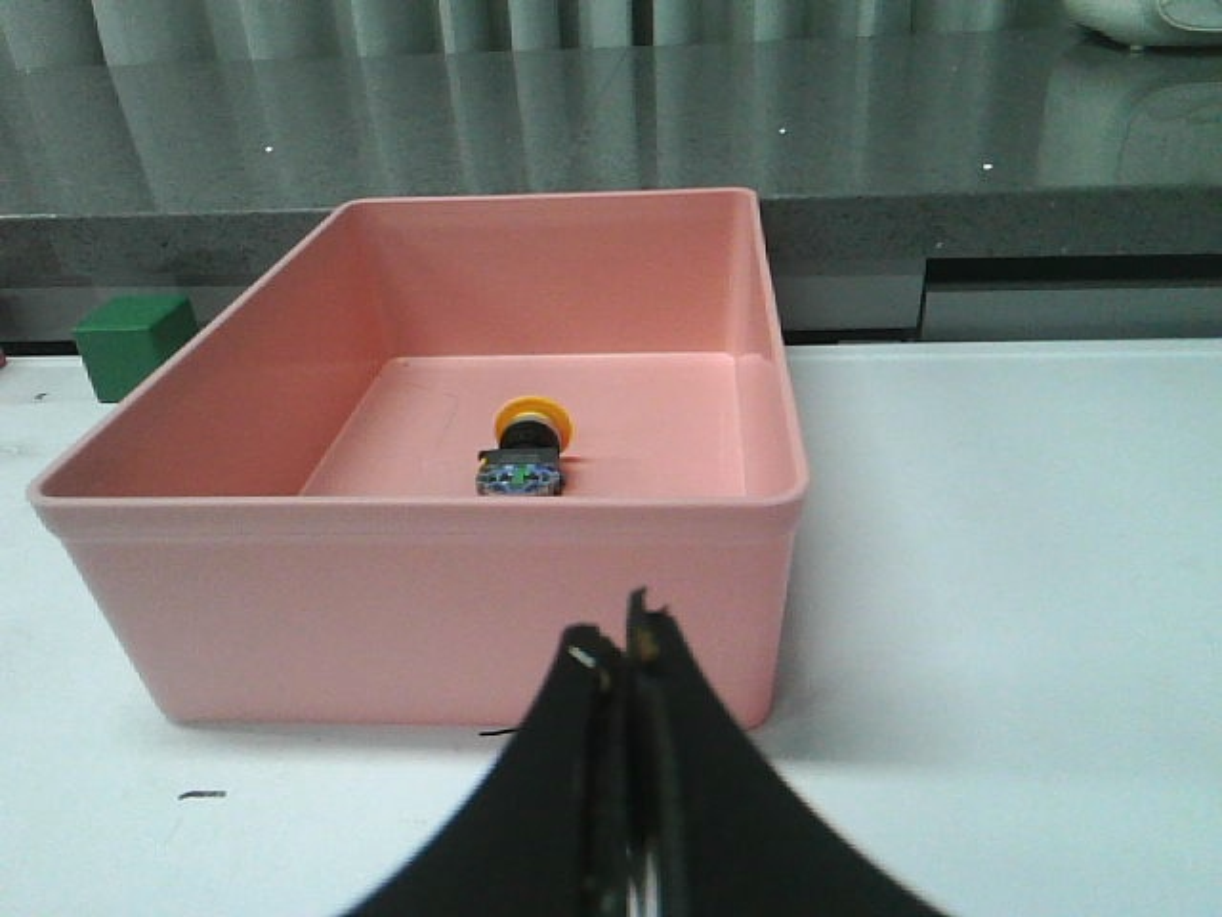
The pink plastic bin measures 23.9 cm across.
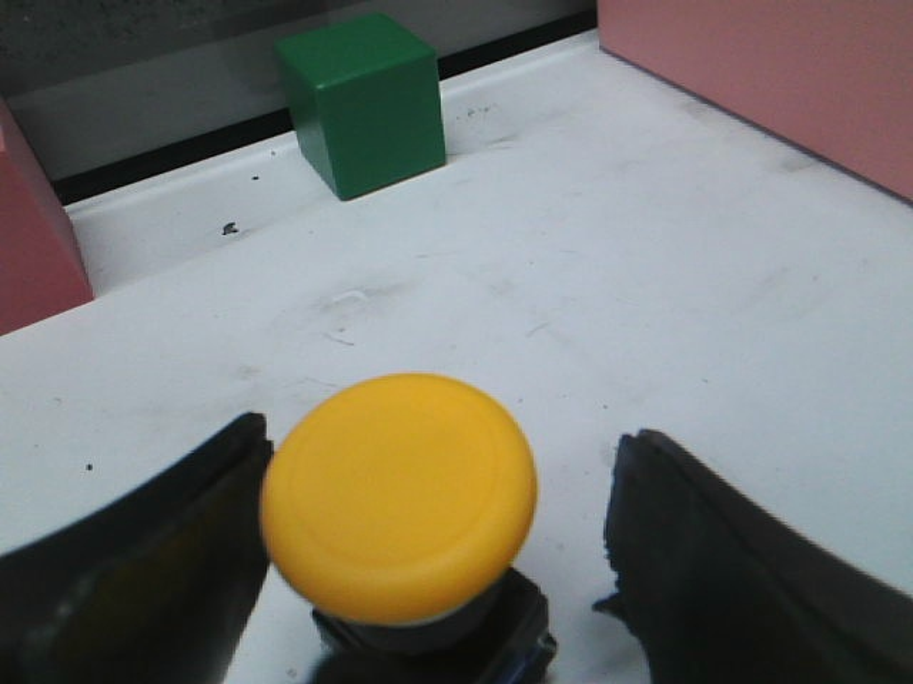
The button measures 3.6 cm across.
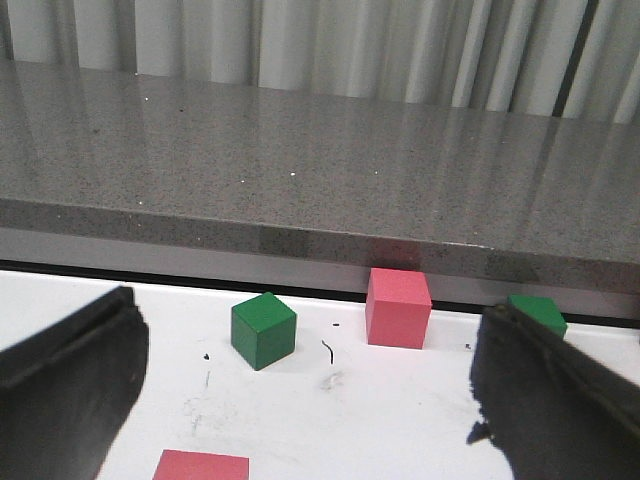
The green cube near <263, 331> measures 7.6 cm across.
